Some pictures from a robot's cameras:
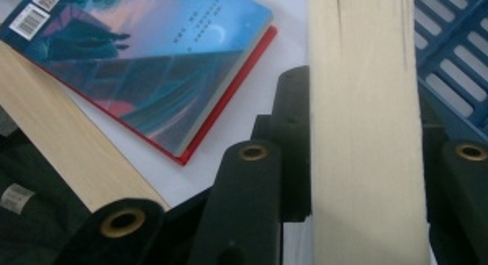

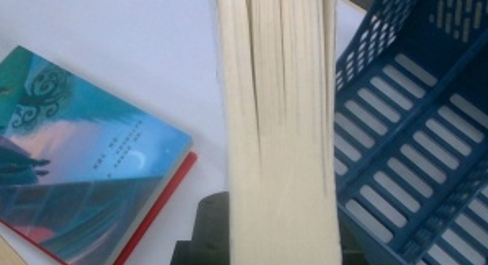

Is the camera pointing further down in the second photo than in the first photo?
no
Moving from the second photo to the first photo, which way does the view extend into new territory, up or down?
down
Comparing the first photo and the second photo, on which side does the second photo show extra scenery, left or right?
right
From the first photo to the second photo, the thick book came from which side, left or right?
right
